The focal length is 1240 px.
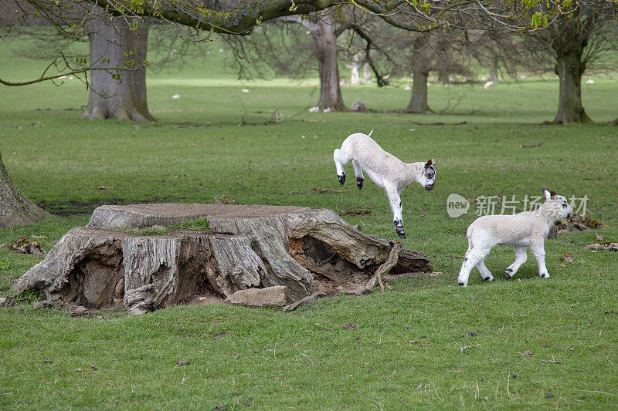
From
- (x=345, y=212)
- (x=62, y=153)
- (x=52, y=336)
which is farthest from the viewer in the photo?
(x=62, y=153)

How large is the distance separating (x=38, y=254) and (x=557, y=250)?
8.34 metres

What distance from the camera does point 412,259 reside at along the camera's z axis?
57.8 ft

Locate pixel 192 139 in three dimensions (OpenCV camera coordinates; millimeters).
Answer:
(-4792, -2707, 51250)

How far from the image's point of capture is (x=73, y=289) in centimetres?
1562

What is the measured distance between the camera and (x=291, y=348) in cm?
1227

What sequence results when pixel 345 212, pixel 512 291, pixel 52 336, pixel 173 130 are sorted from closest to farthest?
pixel 52 336 → pixel 512 291 → pixel 345 212 → pixel 173 130

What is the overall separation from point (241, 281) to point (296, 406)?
5480 mm

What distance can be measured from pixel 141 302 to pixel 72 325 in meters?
1.23

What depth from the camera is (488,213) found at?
26297 mm

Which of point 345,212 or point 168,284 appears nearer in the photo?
point 168,284

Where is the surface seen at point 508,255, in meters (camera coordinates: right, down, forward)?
(3.17, 0.80, 19.77)

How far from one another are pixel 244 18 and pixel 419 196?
11123 millimetres

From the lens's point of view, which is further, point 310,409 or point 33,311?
point 33,311

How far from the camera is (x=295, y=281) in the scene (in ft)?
51.5

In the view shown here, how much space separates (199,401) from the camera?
1005 cm

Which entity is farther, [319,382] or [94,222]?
[94,222]

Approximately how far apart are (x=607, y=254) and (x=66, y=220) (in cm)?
1091

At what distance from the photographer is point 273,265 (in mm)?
15617

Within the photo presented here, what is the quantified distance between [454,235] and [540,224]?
770 centimetres

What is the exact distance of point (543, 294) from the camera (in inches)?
582

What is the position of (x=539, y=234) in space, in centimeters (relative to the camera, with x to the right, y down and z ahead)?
(286, 36, 1544)

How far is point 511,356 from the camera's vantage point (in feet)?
38.0
